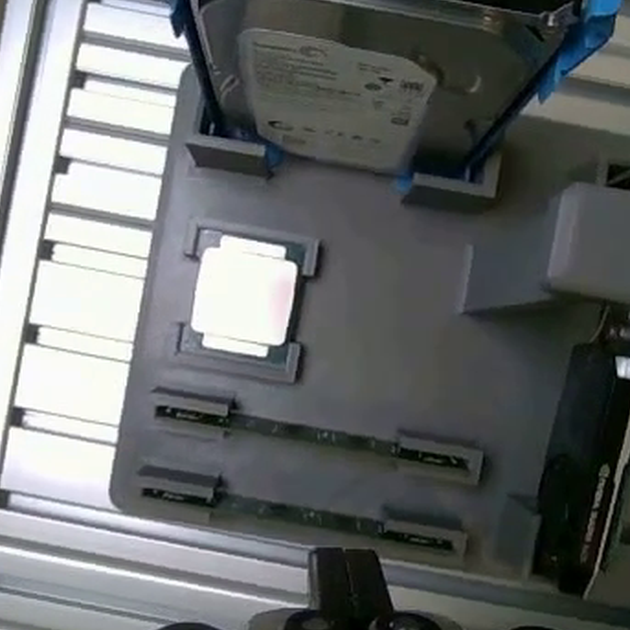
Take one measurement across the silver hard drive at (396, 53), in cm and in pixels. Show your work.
Real span ≈ 10.0 cm
Edge pixels: (195, 22), (541, 76)
Span in pixels = sqrt((541 - 195)^2 + (76 - 22)^2) = 350 px
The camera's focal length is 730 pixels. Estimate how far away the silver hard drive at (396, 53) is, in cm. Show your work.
Distance = focal length * real span / span in pixels = 730 * 10.0 / 350 = 20.9 cm
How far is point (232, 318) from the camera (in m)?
0.312
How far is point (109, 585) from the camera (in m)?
0.339
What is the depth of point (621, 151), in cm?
32.6
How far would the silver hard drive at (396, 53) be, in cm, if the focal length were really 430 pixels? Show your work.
Distance = focal length * real span / span in pixels = 430 * 10.0 / 350 = 12.3 cm
